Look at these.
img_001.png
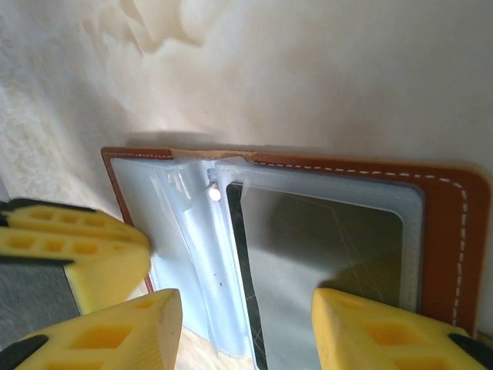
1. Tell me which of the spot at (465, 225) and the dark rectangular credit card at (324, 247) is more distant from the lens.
The dark rectangular credit card at (324, 247).
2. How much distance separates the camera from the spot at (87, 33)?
137mm.
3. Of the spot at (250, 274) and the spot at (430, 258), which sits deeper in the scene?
The spot at (250, 274).
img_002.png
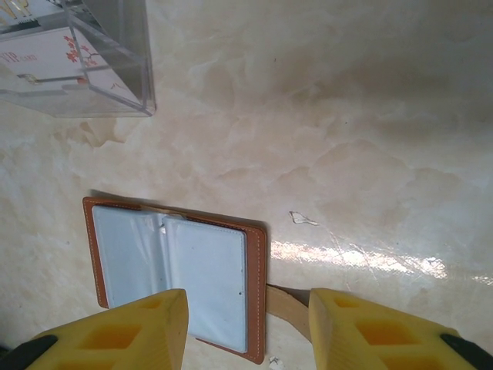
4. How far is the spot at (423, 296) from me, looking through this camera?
158mm.
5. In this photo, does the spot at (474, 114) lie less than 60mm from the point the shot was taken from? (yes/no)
No.
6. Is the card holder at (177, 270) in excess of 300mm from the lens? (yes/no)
No.
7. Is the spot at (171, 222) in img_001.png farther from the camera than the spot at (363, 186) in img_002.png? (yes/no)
No.
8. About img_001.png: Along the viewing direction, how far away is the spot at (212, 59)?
92mm.
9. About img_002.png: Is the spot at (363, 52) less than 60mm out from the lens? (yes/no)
No.
